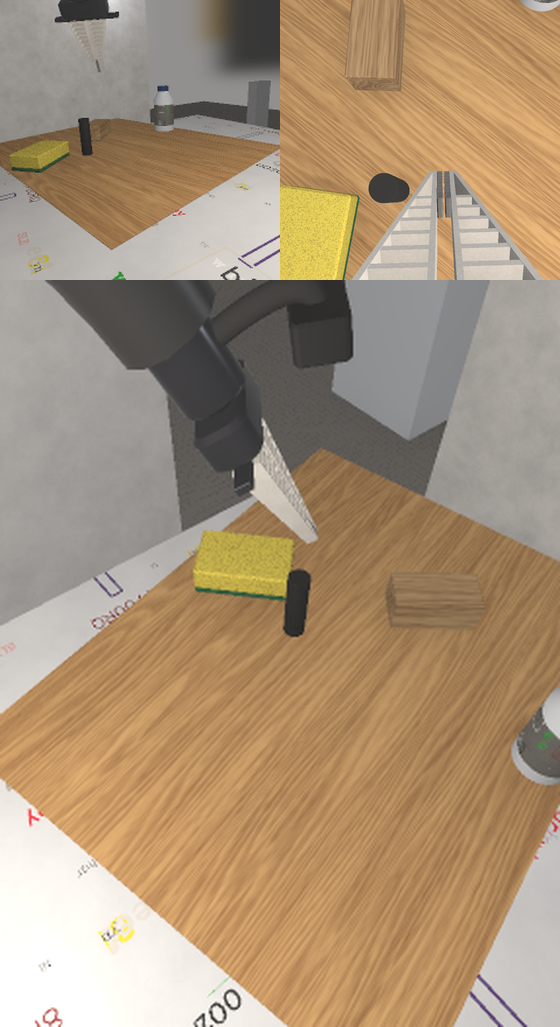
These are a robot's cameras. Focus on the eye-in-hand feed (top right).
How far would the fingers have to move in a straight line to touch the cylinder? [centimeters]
10.0 centimetres
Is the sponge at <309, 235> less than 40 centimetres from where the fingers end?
Yes
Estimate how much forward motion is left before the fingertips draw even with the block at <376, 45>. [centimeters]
17.9 centimetres
